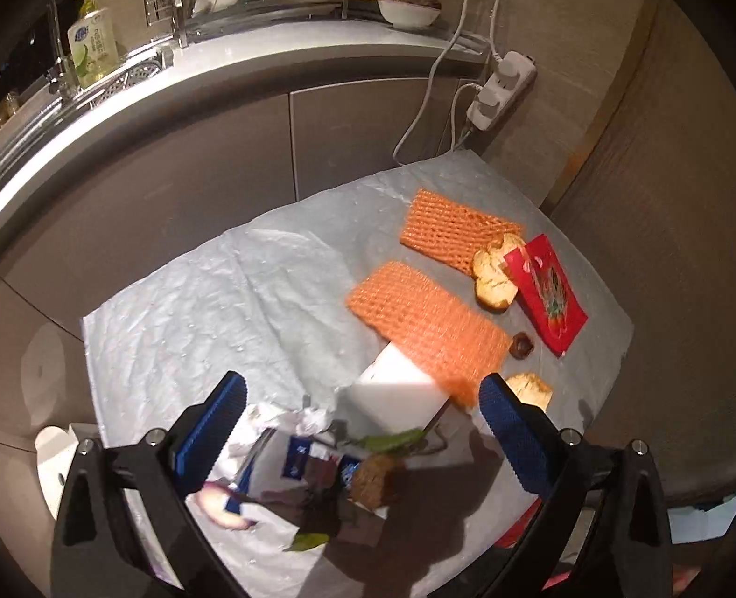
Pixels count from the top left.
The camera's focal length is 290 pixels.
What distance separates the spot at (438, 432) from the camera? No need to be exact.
199 millimeters
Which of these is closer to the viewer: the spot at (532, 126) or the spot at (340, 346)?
The spot at (340, 346)
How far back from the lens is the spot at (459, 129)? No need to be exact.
449 millimeters
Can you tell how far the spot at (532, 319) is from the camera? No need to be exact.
258 millimeters
